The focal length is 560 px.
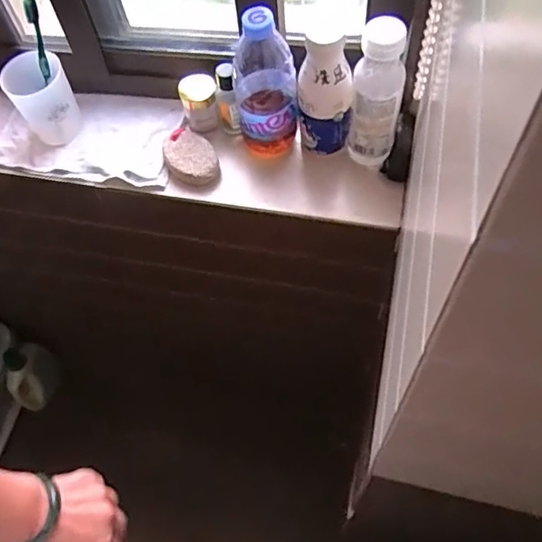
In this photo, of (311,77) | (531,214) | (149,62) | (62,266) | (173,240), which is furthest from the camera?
(62,266)

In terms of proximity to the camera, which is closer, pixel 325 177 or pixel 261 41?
pixel 261 41

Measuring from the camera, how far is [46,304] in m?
1.205

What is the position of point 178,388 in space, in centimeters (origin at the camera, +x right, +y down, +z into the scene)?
(-26.5, 32.7, 160.6)

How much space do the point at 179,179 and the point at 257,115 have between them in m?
0.133

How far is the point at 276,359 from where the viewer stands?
1547mm

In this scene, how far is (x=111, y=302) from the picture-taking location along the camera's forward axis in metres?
1.086

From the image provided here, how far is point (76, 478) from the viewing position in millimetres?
569

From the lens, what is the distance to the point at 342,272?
0.769 metres

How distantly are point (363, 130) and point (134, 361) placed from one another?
3.727ft

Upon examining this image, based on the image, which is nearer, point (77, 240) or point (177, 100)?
point (177, 100)

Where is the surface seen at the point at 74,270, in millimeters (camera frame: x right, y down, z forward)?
(-363, -2, 1007)

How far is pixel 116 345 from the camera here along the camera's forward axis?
60.45 inches

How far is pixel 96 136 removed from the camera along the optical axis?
2.389ft

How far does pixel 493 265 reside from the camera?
543 millimetres

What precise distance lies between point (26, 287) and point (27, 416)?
598 mm

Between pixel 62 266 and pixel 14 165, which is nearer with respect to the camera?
pixel 14 165

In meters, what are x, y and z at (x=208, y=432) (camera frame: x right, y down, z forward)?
(-0.181, 0.450, 1.622)

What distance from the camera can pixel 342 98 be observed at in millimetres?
616

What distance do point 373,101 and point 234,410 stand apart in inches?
46.43

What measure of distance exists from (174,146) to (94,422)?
3.770 feet

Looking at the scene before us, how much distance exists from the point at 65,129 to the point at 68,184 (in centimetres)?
7.6

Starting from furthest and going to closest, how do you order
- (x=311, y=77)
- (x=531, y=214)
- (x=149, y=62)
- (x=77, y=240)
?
(x=77, y=240)
(x=149, y=62)
(x=311, y=77)
(x=531, y=214)
